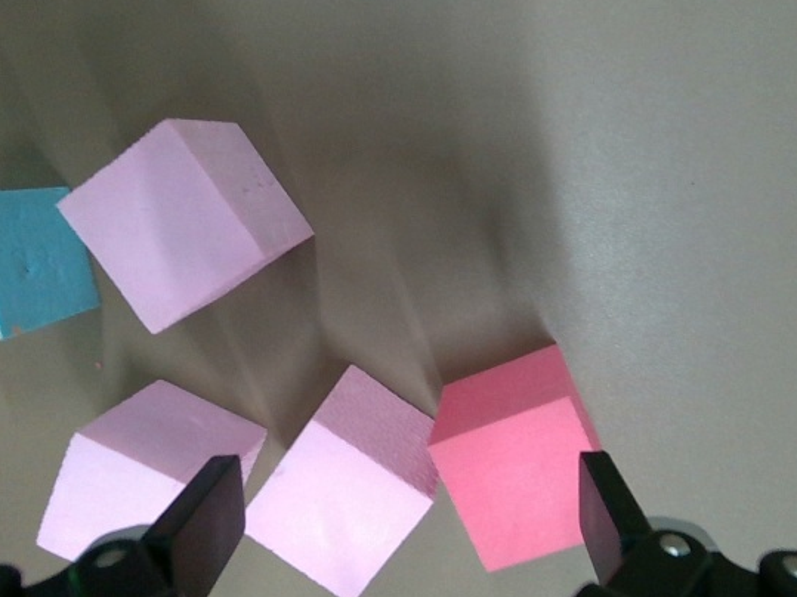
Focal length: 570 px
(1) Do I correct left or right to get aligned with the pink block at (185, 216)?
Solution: It's left for the pink block at (185, 216).
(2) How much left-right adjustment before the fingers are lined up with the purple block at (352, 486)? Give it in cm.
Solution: About 2.7 cm left.
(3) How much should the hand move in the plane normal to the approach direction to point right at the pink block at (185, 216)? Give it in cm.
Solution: It's 9.0 cm left and 6.7 cm up.
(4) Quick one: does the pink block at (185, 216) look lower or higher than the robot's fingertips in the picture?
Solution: The pink block at (185, 216) is higher in the picture.
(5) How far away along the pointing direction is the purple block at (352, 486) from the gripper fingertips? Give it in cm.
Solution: 5.9 cm in the pointing direction.
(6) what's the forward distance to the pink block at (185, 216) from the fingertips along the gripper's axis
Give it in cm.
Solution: I'd say 6.3 cm.
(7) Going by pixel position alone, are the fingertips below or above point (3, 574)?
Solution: The fingertips appear above point (3, 574) in the shot.
